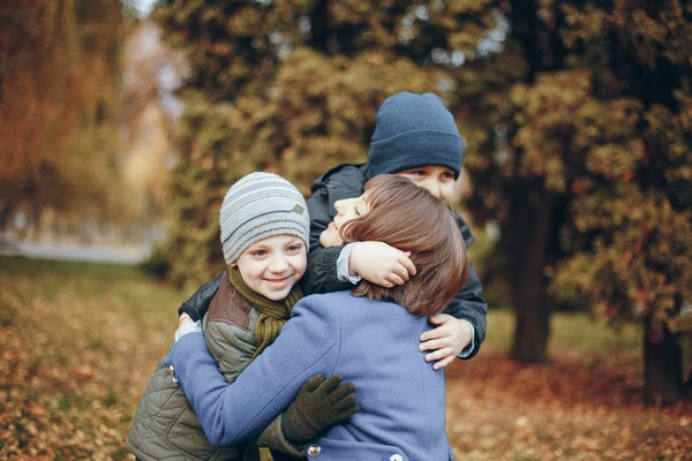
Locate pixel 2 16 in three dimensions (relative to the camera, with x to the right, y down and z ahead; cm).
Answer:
(-410, -256, 715)

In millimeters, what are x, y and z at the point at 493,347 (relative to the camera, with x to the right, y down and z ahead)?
(2346, 1867, 9547)

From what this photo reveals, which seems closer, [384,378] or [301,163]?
[384,378]

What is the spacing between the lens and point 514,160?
7078 millimetres

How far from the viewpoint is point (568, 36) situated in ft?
17.2

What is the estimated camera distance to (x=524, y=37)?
6887mm

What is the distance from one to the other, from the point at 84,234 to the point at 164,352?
38.7m

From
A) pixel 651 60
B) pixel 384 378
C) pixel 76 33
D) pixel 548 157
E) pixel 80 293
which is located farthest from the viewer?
pixel 80 293

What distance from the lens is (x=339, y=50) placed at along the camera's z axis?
692 centimetres

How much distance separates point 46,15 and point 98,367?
4.51 m

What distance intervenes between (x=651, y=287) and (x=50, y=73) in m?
7.80

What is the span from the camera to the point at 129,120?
18703 millimetres

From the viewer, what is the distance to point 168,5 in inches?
270

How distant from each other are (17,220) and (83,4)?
864 inches

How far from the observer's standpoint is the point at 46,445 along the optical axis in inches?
143

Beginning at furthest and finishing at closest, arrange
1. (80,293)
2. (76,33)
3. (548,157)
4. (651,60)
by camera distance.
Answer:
(80,293)
(76,33)
(548,157)
(651,60)

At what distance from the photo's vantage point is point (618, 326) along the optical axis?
5574 millimetres

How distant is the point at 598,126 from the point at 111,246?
48.1 metres

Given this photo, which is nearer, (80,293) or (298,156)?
(298,156)

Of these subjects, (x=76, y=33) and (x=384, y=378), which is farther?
(x=76, y=33)

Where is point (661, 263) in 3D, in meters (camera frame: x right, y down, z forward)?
(2.63, 0.27, 4.99)

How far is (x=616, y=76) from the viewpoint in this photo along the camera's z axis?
5.24 metres

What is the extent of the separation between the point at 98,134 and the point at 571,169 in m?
15.9
